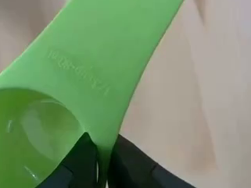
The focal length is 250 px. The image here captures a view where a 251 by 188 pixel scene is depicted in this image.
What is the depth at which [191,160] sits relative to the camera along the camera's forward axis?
242mm

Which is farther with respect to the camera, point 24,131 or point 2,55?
point 2,55

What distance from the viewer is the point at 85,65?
9.0 centimetres

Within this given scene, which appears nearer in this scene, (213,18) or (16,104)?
(16,104)

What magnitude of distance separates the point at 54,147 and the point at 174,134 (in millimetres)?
142

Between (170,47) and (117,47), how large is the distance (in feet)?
0.514

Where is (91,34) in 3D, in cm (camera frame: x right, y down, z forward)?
(-1.2, -2.1, 9.1)

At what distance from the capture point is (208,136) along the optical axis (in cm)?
24.4

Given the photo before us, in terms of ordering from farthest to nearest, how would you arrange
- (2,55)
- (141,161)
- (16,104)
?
(2,55) > (16,104) > (141,161)

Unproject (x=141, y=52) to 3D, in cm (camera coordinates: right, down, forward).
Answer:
(0.5, -1.5, 9.3)

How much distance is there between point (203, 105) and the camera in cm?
24.4

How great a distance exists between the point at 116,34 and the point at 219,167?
198mm

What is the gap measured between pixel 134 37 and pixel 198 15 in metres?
0.171

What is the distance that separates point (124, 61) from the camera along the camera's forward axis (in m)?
0.092

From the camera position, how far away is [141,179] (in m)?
0.067

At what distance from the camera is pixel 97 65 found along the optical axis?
9.1cm

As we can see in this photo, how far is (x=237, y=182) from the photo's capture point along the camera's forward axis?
0.248 metres

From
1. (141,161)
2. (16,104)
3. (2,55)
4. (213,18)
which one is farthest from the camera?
(213,18)

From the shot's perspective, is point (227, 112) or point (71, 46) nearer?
point (71, 46)

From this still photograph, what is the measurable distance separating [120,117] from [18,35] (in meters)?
0.175

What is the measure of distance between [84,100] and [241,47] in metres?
0.201

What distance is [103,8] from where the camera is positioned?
91 mm

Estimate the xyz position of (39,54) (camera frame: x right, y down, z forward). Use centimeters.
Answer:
(-3.1, -1.5, 8.8)
